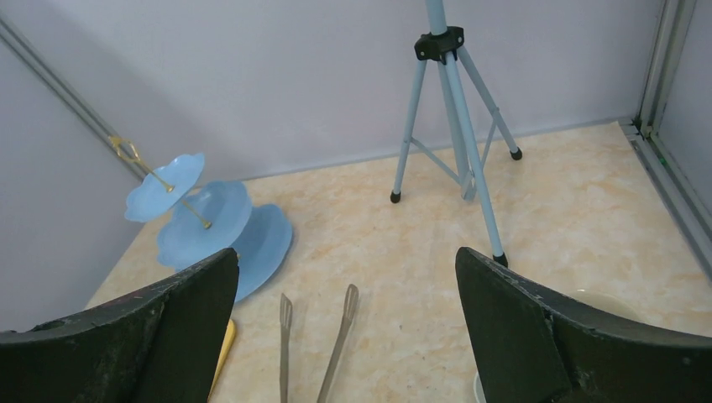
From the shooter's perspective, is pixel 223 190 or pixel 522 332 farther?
pixel 223 190

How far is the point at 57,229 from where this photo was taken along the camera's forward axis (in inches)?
32.39

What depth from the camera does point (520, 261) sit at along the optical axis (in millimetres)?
533

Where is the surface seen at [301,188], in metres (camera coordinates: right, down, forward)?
(-0.128, -0.036, 0.842)

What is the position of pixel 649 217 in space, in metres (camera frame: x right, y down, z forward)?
(0.420, 0.020, 0.514)

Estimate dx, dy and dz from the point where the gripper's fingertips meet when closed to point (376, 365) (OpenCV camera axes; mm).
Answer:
(32, 201, 347)

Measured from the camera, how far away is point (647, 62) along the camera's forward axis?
2.003 ft

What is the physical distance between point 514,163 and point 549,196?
0.337 feet

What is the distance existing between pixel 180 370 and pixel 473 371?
0.435 meters

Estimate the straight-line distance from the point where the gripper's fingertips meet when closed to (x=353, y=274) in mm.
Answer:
480

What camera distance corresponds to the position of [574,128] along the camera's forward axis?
2.284 ft

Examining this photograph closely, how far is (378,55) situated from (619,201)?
1.572 feet

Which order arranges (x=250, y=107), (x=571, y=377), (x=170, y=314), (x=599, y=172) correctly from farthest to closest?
(x=250, y=107) → (x=599, y=172) → (x=170, y=314) → (x=571, y=377)

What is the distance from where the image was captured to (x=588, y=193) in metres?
0.577

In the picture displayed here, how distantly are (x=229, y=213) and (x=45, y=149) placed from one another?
1.706 feet

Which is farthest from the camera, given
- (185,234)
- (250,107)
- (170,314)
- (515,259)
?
(250,107)

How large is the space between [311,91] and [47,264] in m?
0.700

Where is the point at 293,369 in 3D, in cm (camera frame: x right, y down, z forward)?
(-9.2, 24.5, 53.3)

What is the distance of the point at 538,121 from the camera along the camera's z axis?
0.720 meters

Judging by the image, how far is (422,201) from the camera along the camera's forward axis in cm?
68.5

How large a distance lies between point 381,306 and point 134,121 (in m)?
0.789

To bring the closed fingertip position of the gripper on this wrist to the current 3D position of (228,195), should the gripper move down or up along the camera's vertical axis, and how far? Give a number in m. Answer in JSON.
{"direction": "up", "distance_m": 0.037}

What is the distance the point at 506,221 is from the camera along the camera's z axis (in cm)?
59.1

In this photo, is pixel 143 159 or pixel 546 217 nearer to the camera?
pixel 546 217

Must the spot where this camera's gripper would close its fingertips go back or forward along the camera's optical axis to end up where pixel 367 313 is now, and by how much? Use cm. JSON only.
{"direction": "forward", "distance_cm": 40.9}

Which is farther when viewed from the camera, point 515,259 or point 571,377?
point 515,259

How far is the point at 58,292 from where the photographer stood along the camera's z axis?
81.1cm
